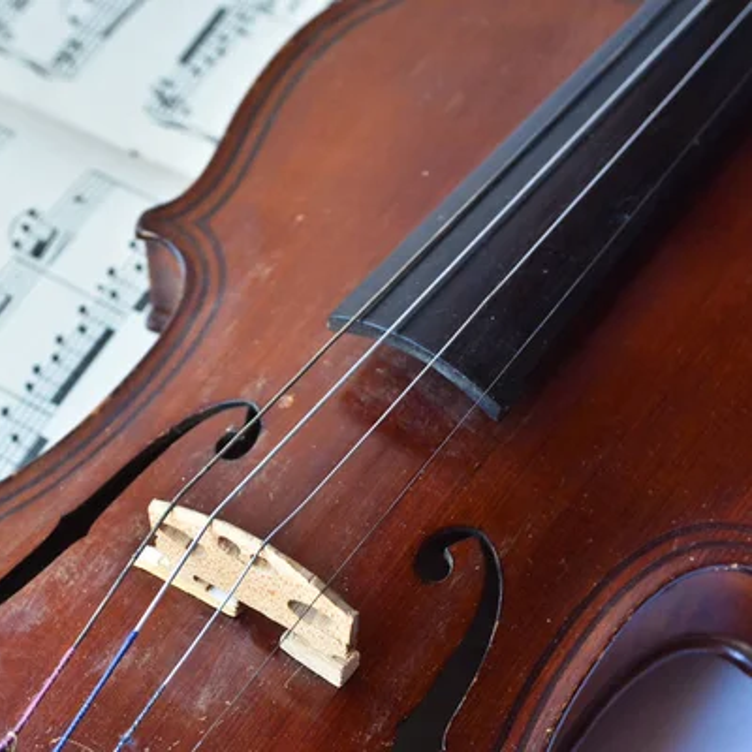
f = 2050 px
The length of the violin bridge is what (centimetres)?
Roughly 3.9 cm.
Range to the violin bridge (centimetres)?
Roughly 32.1 cm.
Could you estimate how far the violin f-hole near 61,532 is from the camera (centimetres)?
Roughly 33.9 cm.
